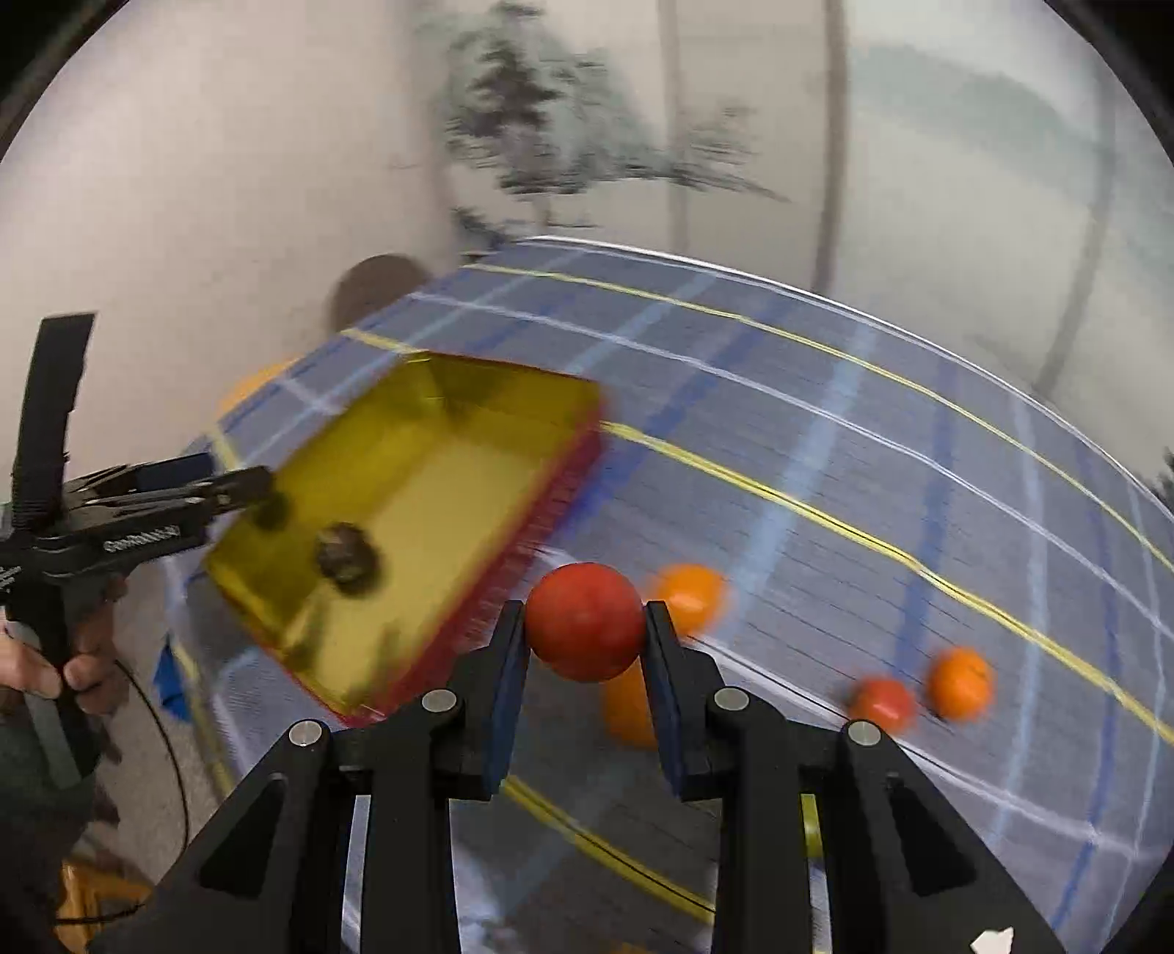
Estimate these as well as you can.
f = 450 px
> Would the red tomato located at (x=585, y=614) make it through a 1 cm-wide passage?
no
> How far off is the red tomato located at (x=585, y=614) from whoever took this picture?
around 10.3 cm
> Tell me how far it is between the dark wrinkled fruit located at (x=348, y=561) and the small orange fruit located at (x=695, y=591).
around 19.3 cm
